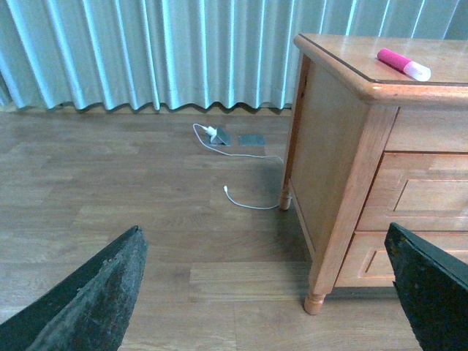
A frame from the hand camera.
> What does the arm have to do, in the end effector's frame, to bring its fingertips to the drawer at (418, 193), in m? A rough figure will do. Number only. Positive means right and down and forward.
(0.28, 0.17, 0.30)
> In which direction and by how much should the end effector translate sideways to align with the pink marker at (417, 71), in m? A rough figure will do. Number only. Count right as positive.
0.21
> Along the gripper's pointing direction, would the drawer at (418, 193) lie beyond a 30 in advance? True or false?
false
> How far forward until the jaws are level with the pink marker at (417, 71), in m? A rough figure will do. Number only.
0.29
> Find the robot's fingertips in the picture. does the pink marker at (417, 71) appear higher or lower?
higher
